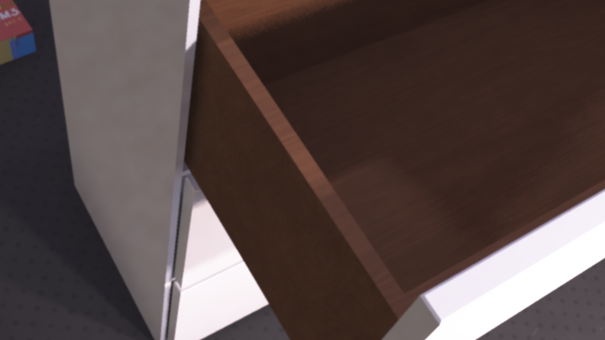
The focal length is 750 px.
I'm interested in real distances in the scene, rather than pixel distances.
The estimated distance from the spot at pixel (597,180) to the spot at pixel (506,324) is 34.4 cm.
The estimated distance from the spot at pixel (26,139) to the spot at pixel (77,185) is 8.7 cm.
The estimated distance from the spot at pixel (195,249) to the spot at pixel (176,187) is 8.2 cm.
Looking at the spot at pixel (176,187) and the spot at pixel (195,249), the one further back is the spot at pixel (195,249).
